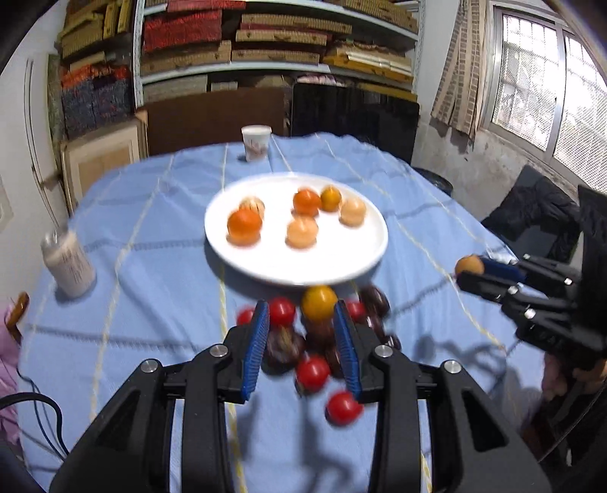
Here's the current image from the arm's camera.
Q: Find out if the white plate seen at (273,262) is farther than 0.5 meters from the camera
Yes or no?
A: No.
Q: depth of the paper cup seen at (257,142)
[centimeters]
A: 50.8 centimeters, roughly.
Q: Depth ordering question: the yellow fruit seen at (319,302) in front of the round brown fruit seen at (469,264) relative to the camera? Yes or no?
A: No.
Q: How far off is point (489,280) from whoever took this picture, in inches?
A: Roughly 5.1 inches from the viewpoint.
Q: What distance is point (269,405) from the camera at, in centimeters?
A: Roughly 16.8 centimeters from the viewpoint.
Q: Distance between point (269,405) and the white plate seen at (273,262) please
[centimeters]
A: 16.9 centimeters or so.
